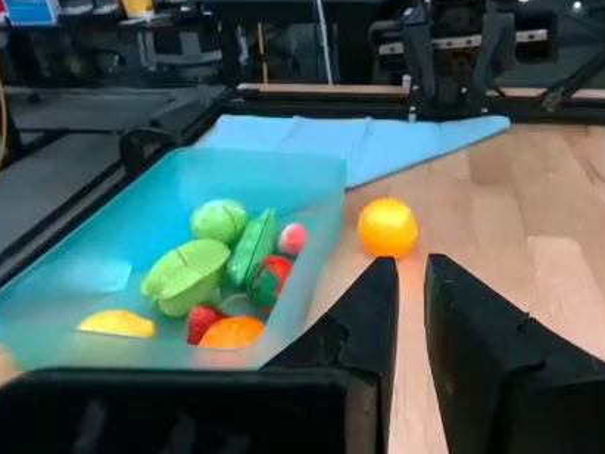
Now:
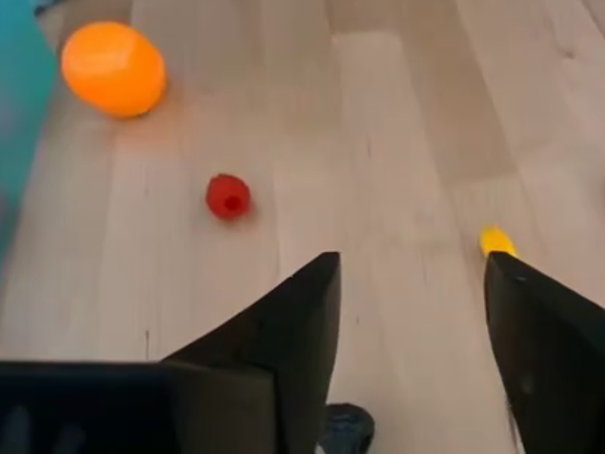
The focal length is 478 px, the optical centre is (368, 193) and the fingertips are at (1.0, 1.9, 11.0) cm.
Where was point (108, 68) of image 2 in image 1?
[388, 226]
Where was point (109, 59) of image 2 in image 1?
[393, 219]
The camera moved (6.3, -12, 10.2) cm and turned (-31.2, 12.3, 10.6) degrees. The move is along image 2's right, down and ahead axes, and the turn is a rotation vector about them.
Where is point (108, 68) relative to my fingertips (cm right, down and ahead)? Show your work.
Match in image 1: (388, 226)
Lens distortion: small
With the camera's turn undone = (388, 226) rotated by (31.2, -12.3, -10.6) degrees = (258, -49)
Shift in x = 258 - 108 = 150 px
Pixels from centre = 258 - 368 = -110 px
Depth = (focal length * move right - pixels from centre * move ahead) / shift = (478 * 6.3 - (-110) * 10.2) / 150 = (3011.4 - (-1122)) / 150 = 4133.4 / 150 = 27.6 cm
Right of the camera ~ -15.2 cm
Down from the camera ~ -7.3 cm
Offset = (right, down, depth) - fingertips = (-15.2, -7.3, 27.6) - (1.0, 1.9, 11.0) = (-16.2, -9.2, 16.6) cm
Would closing now pinch that exact spot? no
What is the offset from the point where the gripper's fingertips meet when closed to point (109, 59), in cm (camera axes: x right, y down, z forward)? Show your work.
Match in image 1: (393, 219)
Lens distortion: small
With the camera's turn undone = (393, 219) rotated by (31.2, -12.3, -10.6) degrees = (262, -58)
Shift in x = 262 - 109 = 153 px
Pixels from centre = 262 - 368 = -106 px
Depth = (focal length * move right - pixels from centre * move ahead) / shift = (478 * 6.3 - (-106) * 10.2) / 153 = (3011.4 - (-1081.2)) / 153 = 4092.6 / 153 = 26.7 cm
Right of the camera ~ -14.6 cm
Down from the camera ~ -7.6 cm
Offset = (right, down, depth) - fingertips = (-14.6, -7.6, 26.7) - (1.0, 1.9, 11.0) = (-15.6, -9.5, 15.7) cm
Would closing now pinch that exact spot? no
